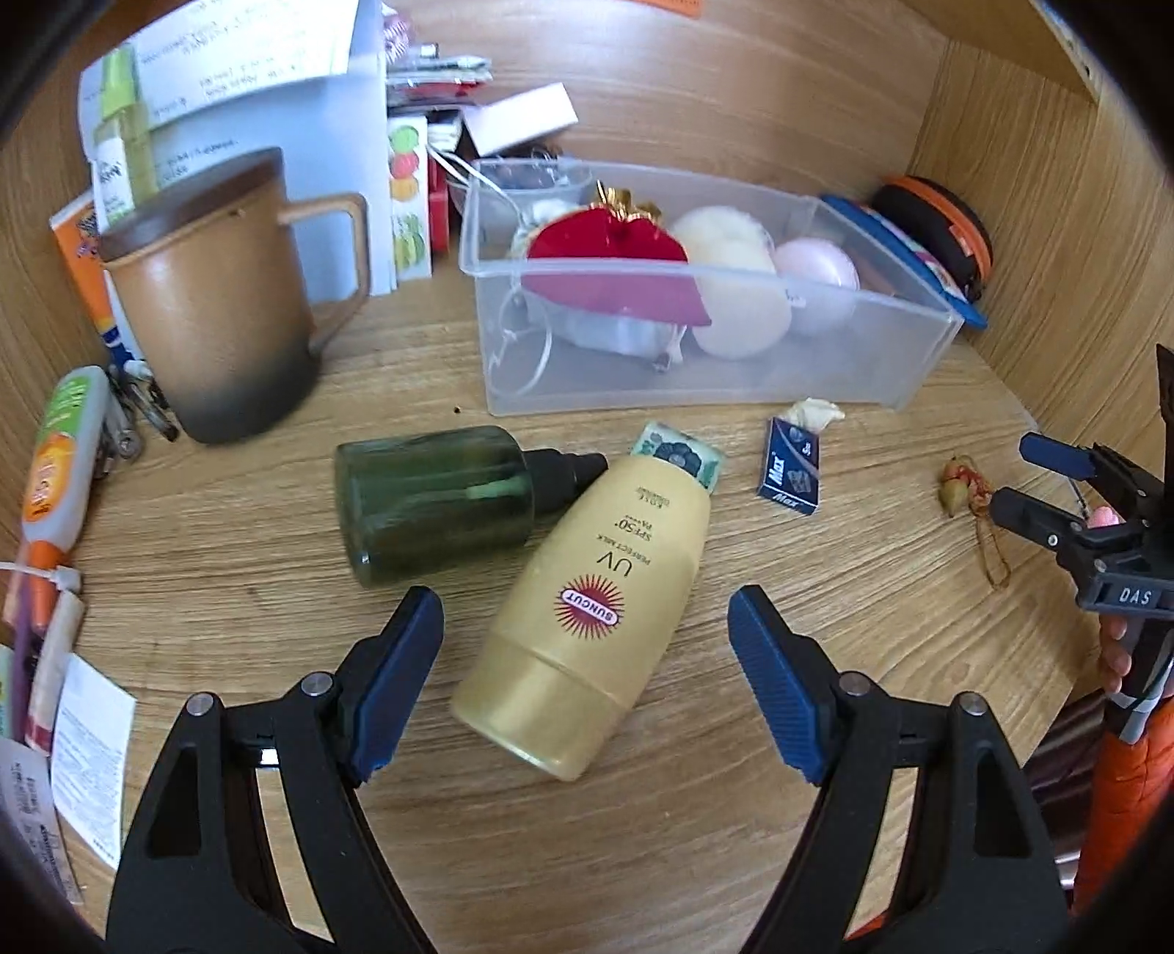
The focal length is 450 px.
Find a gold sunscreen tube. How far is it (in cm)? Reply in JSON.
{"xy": [580, 634], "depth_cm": 10.9}
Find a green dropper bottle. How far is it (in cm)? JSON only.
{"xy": [430, 501], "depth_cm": 11.2}
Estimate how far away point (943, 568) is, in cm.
16.5
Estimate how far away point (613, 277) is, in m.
0.139
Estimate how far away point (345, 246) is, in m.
0.215
